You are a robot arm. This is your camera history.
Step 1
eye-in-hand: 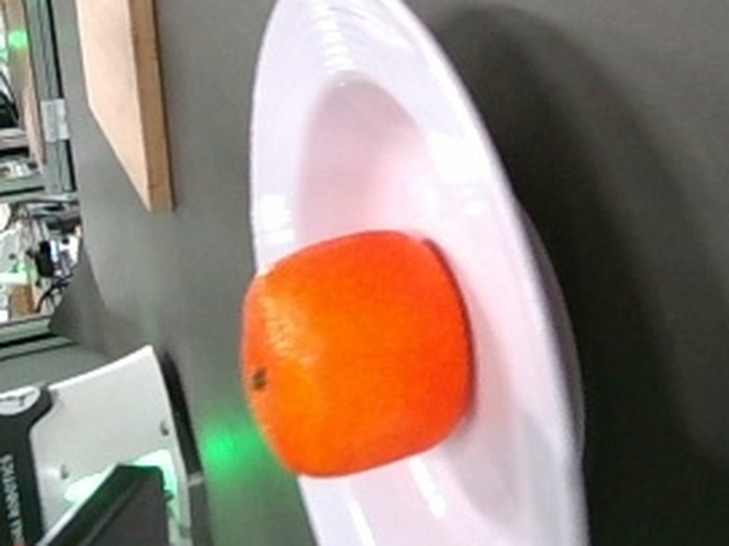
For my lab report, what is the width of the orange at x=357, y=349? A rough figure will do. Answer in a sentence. The width across the orange at x=357, y=349 works out to 6 cm.
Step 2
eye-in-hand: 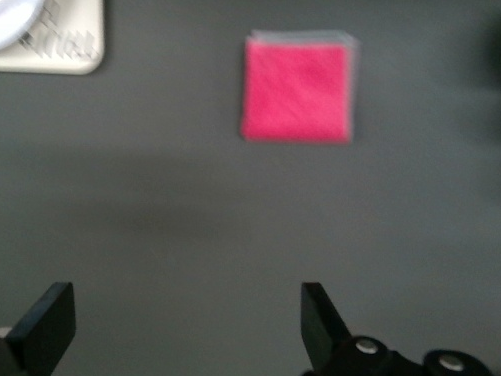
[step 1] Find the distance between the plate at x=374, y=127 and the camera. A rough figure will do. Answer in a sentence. From where the picture was taken, the plate at x=374, y=127 is about 30 cm away.
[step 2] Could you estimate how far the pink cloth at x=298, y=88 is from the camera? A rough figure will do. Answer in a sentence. The range from the camera to the pink cloth at x=298, y=88 is 44 cm.
